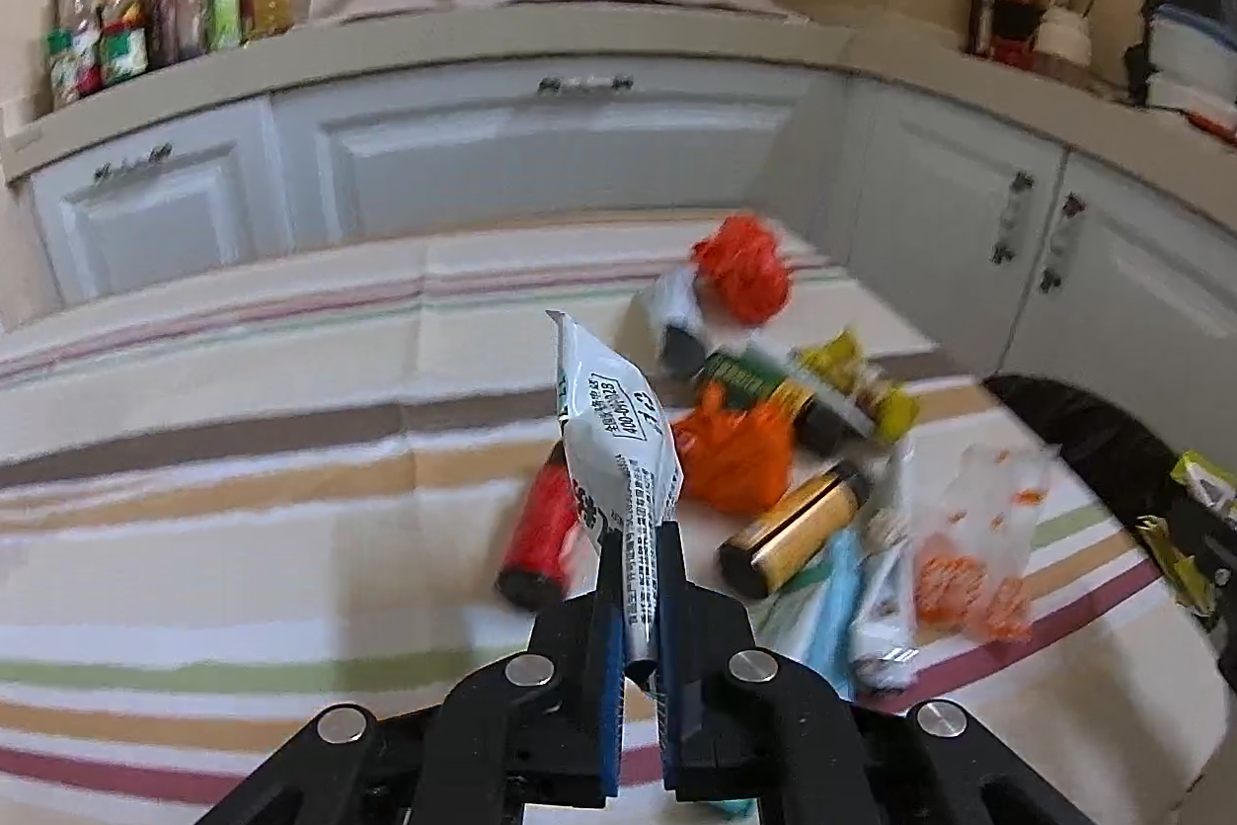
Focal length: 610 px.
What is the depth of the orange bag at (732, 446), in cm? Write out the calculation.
Physical size ≈ 3.7 cm
Edges: (713, 506), (745, 410)
Size in pixels = √((745 - 713)² + (506 - 410)²) = 101 px
Depth = focal length × physical size / size in pixels = 610 × 3.7 / 101 = 22.3 cm
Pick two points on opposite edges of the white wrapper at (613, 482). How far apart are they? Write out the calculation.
Physical size ≈ 2.4 cm
Edges: (574, 493), (680, 466)
Size in pixels = √((680 - 574)² + (493 - 466)²) = 109 px
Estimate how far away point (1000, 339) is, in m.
0.660
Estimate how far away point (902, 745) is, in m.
0.061
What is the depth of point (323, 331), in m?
0.328
